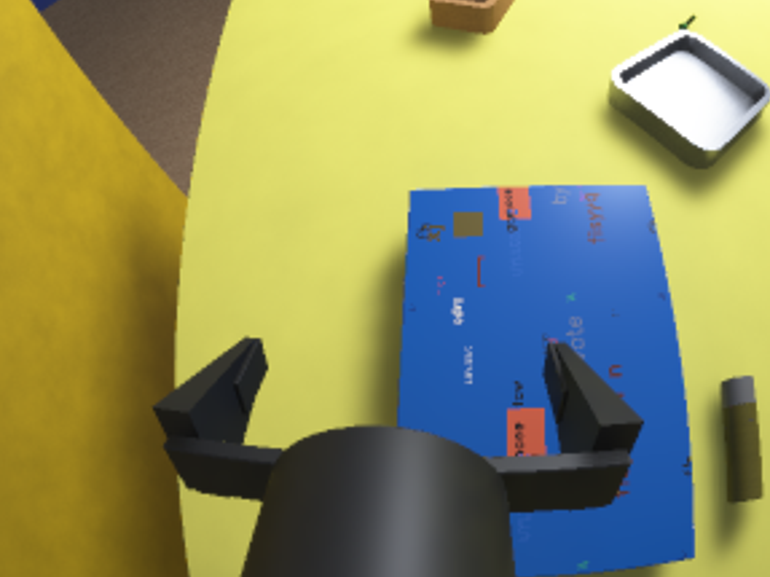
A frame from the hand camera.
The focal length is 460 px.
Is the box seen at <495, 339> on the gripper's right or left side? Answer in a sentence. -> Measured against the claw, the box lies right.
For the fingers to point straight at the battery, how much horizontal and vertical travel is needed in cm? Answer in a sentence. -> Lining the jaws up with the battery requires a translation of 18 centimeters right and 7 centimeters down.
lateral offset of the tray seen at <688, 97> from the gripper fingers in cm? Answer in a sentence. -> The left/right displacement of the tray seen at <688, 97> relative to the tool tip is 22 centimeters right.
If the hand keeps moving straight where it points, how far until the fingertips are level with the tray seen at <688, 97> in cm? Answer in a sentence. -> Moving straight along its axis, the tool tip reaches the level of the tray seen at <688, 97> after 23 centimeters.
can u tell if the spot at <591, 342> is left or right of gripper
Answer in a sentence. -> Horizontally, the spot at <591, 342> is offset from the gripper to the right.
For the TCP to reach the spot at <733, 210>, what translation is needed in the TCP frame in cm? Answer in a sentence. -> Using the gripper's own axes, the move from the fingertips to the spot at <733, 210> is 23 centimeters right, 1 centimeter up and 14 centimeters forward.
